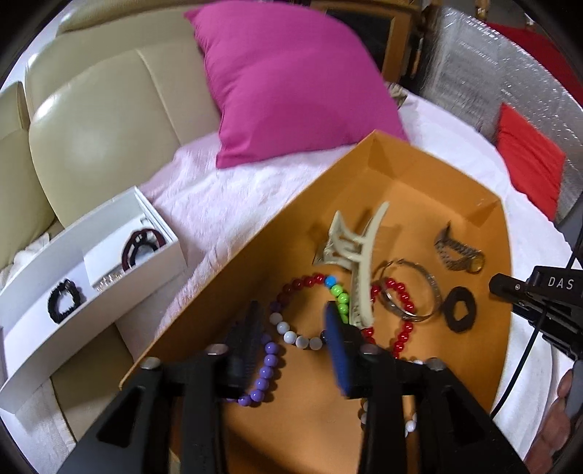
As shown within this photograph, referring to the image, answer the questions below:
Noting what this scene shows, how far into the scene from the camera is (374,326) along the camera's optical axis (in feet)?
0.516

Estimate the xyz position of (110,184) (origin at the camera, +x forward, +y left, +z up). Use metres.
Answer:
(0.230, 0.254, 0.093)

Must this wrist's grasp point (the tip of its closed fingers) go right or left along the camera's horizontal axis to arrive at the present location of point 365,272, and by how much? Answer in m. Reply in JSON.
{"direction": "right", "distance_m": 0.055}

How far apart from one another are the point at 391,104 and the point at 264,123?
0.274 m

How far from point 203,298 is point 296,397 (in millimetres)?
91

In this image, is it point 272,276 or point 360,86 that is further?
point 360,86

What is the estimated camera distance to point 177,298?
0.171 meters

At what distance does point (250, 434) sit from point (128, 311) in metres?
0.158

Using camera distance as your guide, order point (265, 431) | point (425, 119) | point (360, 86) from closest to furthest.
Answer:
point (265, 431), point (360, 86), point (425, 119)

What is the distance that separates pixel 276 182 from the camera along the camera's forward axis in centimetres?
26.6

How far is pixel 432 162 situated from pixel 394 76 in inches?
25.99

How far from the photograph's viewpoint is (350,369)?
2.64 inches

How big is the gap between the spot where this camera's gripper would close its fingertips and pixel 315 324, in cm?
4.1

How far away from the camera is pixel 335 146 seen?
12.49 inches

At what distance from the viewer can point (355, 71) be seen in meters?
0.275

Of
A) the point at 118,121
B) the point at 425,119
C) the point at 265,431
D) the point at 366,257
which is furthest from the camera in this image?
the point at 425,119

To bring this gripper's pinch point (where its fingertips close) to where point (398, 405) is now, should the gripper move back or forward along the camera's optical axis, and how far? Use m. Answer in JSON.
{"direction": "back", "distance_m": 0.083}

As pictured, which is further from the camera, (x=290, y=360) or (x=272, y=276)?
(x=272, y=276)

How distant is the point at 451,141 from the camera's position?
1.331 ft

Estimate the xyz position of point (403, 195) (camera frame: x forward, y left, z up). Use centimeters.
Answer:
(25.7, -14.6, 7.1)

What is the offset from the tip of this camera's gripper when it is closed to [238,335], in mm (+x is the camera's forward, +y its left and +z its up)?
(-49, 20, 1)

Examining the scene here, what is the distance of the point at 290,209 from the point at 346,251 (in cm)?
5.3

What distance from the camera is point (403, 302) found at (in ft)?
0.552

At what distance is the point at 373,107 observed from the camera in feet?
1.007

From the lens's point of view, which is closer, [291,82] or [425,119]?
[291,82]

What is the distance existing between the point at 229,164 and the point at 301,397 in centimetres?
28.1

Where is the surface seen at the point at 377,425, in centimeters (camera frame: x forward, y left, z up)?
(4.2, -2.3, -4.5)
